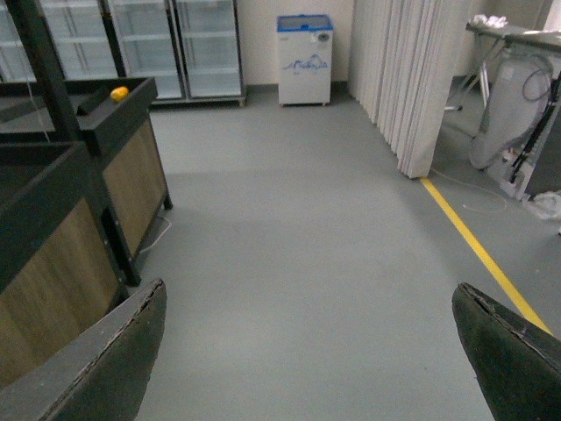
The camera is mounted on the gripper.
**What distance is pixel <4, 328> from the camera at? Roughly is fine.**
71 cm

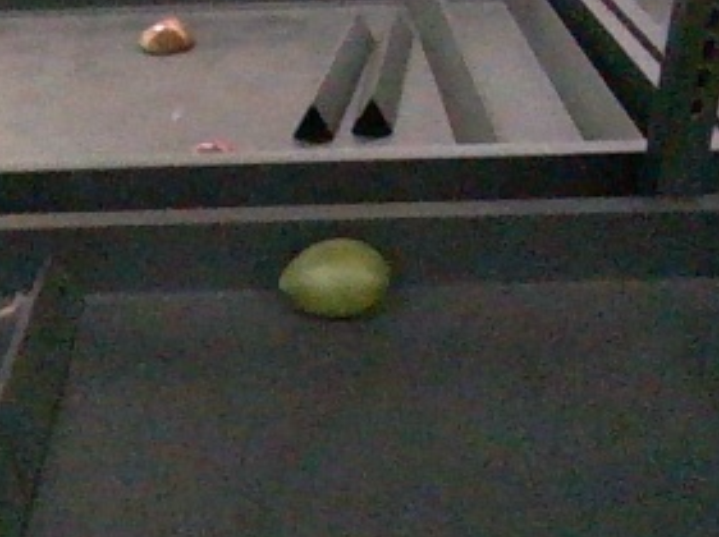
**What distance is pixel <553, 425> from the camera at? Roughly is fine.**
76 cm

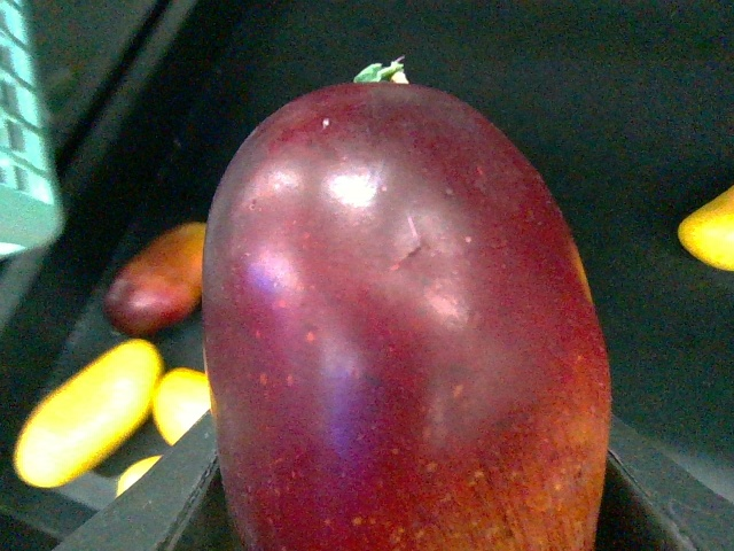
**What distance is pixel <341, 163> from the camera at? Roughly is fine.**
6 cm

